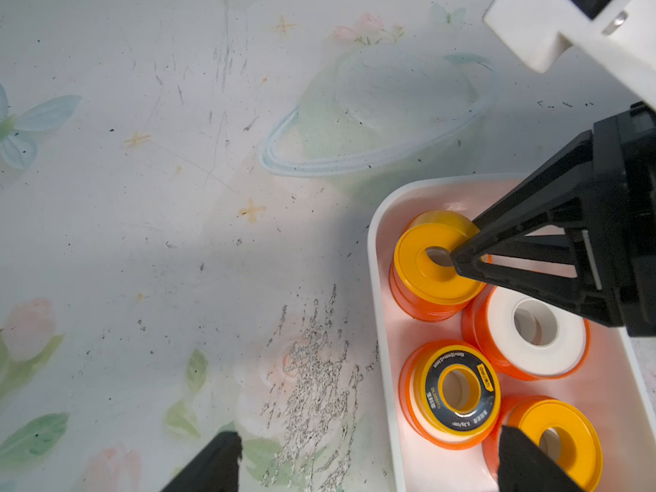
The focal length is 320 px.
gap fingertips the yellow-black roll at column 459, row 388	6 in
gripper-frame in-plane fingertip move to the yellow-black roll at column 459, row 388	right by 3 in, down by 4 in
